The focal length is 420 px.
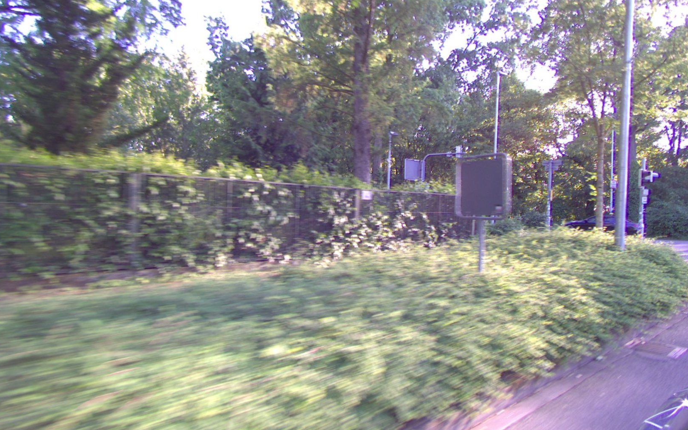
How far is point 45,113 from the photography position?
324 inches

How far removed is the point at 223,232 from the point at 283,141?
10903mm

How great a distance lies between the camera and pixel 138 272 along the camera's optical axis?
263 inches

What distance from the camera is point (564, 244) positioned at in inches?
286

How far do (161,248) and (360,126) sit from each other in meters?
7.24

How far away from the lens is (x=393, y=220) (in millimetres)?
10828

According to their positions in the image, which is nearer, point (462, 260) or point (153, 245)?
point (462, 260)

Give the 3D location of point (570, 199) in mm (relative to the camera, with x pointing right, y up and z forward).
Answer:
(22482, 1513, 43124)

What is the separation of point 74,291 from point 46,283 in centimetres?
39

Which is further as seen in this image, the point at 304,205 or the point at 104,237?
the point at 304,205

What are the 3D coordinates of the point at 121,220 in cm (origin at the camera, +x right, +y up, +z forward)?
(-366, -10, 671)

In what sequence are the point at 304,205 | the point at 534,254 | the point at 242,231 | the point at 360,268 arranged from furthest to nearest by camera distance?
the point at 304,205 → the point at 242,231 → the point at 534,254 → the point at 360,268

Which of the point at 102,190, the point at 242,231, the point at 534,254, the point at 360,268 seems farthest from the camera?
the point at 242,231

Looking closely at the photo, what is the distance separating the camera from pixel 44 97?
839cm

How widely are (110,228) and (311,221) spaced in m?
4.08

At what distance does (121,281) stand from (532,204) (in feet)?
148

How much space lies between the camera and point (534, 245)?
7.32 metres

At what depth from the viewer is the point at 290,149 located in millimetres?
18972

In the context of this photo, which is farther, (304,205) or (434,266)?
(304,205)

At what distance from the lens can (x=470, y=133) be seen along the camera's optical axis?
4575 centimetres

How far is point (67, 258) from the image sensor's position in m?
6.07

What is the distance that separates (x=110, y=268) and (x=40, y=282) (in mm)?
939

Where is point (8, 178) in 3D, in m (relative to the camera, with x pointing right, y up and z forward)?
(-4.71, 0.49, 5.62)
